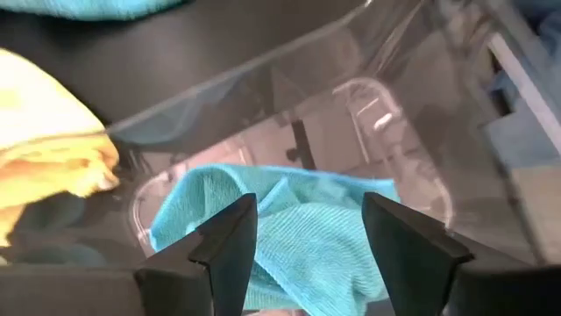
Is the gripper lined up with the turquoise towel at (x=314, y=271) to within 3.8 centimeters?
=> No.
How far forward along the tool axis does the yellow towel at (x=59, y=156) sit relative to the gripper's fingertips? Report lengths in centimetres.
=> 6.7
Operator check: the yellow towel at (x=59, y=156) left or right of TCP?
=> left
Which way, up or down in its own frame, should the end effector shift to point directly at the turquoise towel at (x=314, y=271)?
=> down
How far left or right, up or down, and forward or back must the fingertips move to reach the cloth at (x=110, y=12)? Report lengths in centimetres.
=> left by 15.1; up by 9.0; forward by 15.8
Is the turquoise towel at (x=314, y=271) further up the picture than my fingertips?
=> No.
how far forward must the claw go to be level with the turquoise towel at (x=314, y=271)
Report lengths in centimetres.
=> 4.2
